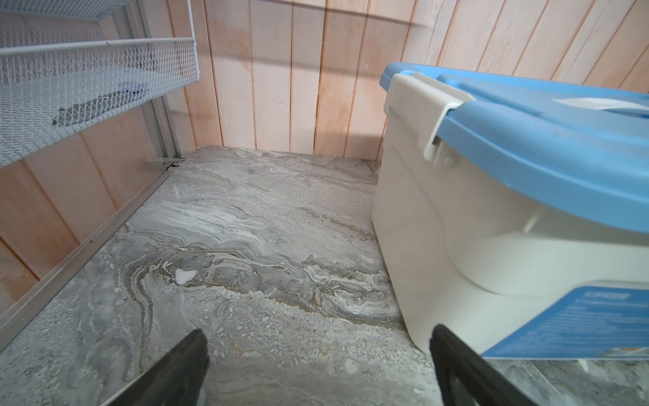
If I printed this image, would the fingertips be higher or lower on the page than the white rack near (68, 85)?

Lower.

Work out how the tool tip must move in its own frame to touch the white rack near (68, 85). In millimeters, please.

194 left; 90 up; 143 forward

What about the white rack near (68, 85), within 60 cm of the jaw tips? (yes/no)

Yes.

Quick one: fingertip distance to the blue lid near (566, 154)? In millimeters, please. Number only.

110

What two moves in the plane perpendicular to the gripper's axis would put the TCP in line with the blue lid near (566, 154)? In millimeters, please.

85 right; 69 up

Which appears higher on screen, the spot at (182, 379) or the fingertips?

The fingertips.

